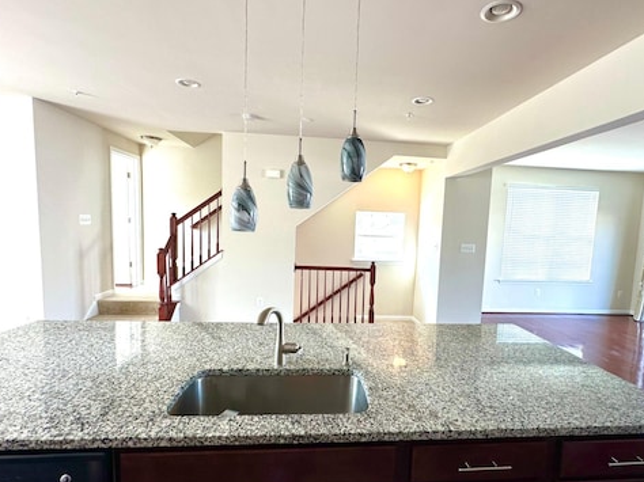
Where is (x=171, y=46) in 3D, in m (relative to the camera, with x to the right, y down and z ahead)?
(-0.94, -1.23, 2.55)

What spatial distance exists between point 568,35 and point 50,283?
487 centimetres

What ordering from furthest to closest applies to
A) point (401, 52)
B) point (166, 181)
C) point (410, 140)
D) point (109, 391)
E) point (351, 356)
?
point (166, 181)
point (410, 140)
point (401, 52)
point (351, 356)
point (109, 391)

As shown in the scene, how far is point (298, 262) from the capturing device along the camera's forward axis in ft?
20.9

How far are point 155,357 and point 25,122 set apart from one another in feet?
11.4

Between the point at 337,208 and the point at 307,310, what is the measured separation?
5.65 ft

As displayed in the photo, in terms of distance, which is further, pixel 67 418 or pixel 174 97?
pixel 174 97

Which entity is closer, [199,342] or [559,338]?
[199,342]

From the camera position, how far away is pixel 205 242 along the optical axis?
5.96m

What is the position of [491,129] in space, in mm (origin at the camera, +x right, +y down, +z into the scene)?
(1741, -1131, 3822)

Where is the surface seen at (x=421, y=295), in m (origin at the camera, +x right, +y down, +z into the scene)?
(1.59, 0.86, 5.83)

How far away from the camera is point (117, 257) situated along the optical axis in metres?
5.88

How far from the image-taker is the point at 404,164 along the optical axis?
562 centimetres

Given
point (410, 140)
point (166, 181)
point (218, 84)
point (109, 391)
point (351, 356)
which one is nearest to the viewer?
point (109, 391)

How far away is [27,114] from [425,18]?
3.86 metres

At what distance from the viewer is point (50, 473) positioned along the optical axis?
3.62 feet

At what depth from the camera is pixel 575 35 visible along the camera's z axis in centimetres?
205

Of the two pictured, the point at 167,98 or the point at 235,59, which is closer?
the point at 235,59

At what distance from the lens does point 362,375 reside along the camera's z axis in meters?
1.54

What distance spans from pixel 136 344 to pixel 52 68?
2415 mm

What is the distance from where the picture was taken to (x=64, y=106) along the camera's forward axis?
4.21m

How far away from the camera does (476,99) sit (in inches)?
124

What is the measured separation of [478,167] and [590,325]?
391 centimetres
